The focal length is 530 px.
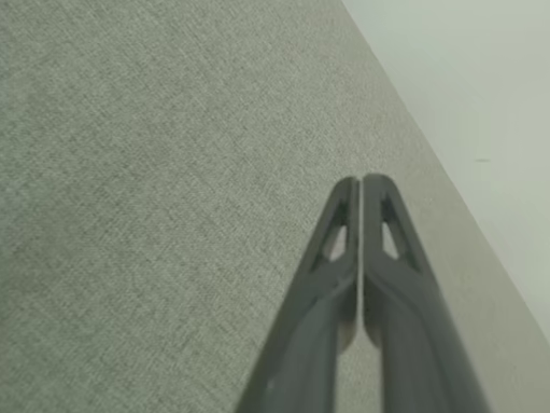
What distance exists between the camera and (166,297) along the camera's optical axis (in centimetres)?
20.0

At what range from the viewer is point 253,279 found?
234mm

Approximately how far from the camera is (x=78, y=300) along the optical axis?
0.177 metres

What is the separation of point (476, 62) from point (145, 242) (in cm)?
49.9

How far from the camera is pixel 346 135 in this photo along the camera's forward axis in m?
0.356

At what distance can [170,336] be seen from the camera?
197 mm

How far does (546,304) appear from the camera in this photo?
733 mm

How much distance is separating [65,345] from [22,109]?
0.078 meters

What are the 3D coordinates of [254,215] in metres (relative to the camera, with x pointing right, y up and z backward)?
(-0.009, -0.004, -0.250)

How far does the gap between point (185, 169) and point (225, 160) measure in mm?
26

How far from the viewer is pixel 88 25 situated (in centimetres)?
21.5

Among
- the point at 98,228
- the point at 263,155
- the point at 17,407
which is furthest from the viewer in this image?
the point at 263,155

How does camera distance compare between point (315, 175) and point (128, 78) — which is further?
point (315, 175)

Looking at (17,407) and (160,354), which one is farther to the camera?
(160,354)

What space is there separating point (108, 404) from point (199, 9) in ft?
0.649

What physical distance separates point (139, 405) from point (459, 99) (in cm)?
53.5

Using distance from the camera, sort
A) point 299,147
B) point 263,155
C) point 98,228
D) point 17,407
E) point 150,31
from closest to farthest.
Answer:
point 17,407 < point 98,228 < point 150,31 < point 263,155 < point 299,147

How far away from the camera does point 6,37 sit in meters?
0.186

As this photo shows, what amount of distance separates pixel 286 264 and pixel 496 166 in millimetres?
480

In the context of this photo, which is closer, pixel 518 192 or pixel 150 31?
pixel 150 31

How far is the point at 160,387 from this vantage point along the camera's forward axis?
18.8 centimetres

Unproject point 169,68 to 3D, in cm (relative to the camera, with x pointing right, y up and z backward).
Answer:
(-4.7, 6.3, -24.4)

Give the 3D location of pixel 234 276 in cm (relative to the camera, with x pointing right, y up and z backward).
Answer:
(-1.7, -2.9, -22.7)
